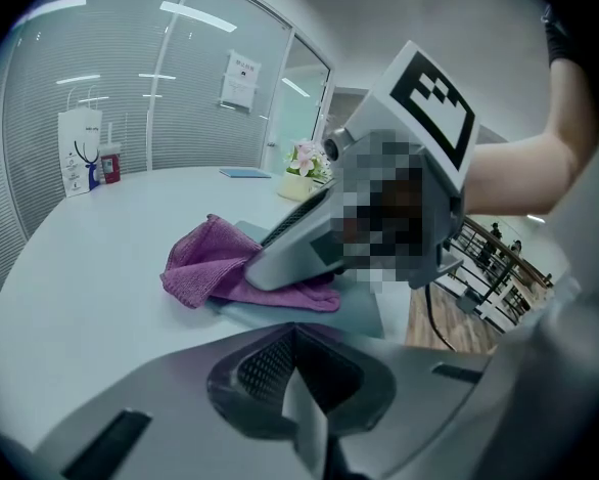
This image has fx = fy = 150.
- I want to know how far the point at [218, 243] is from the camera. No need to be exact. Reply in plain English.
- 5 inches, roughly.
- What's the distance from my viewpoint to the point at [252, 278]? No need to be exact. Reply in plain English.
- The depth is 5 inches.
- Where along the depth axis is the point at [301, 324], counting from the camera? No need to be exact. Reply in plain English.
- I'd say 3 inches.
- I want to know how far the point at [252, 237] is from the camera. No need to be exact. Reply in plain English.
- Roughly 8 inches from the viewpoint.
